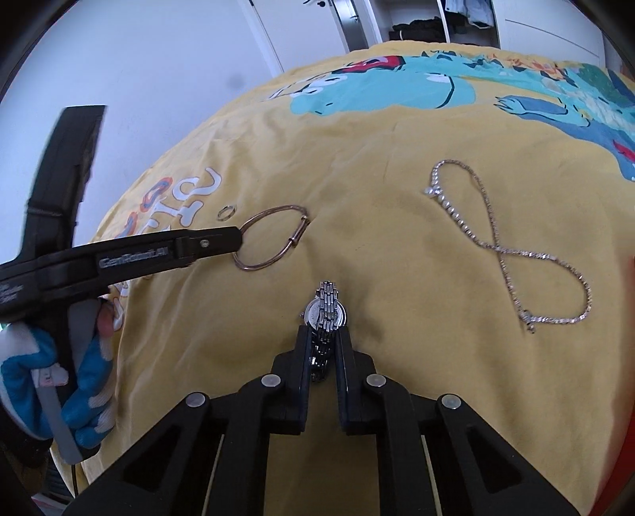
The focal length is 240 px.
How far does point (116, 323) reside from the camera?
173mm

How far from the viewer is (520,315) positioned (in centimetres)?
9.1

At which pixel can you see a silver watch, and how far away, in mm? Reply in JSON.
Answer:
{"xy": [326, 314], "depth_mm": 119}

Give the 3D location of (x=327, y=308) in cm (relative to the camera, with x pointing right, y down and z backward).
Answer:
(0.2, 1.9, -12.1)

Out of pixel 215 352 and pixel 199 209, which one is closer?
pixel 215 352

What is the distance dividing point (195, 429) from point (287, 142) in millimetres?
287

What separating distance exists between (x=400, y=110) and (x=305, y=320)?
0.26m

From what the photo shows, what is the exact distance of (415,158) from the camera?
6.83 inches

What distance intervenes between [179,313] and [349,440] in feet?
0.47

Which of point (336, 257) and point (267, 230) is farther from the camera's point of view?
point (267, 230)

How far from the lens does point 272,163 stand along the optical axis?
24.1 centimetres

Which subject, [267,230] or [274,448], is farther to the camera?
[267,230]

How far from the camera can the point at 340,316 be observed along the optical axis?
118 millimetres

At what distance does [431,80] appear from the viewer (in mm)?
289

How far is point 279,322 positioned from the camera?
0.13 meters

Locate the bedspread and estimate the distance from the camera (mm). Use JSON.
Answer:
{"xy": [357, 166], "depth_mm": 187}

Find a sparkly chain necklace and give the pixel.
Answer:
(496, 246)

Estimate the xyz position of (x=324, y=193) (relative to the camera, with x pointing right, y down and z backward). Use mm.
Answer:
(1, -59, -181)

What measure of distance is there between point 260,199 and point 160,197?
222 mm

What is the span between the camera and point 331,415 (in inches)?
3.80

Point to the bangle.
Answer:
(274, 238)
